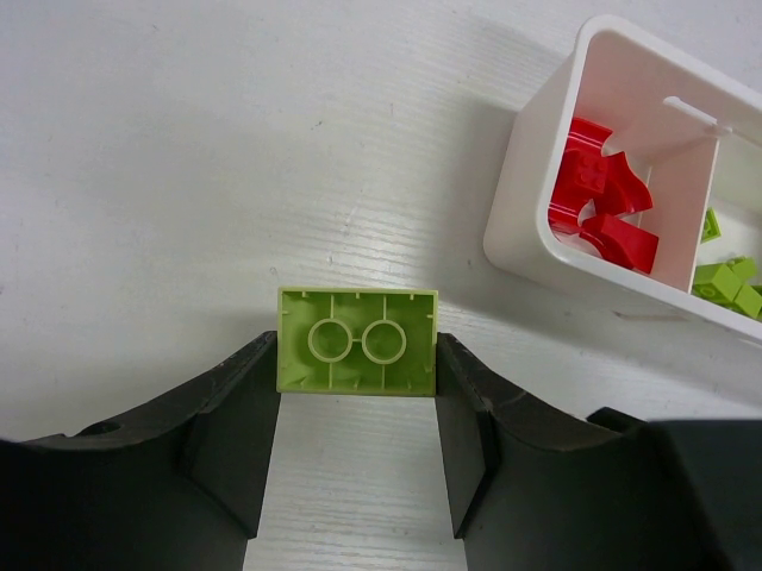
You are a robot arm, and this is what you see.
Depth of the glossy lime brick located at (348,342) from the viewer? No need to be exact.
14 cm
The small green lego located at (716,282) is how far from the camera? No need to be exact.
23 cm
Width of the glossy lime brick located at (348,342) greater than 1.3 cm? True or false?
True
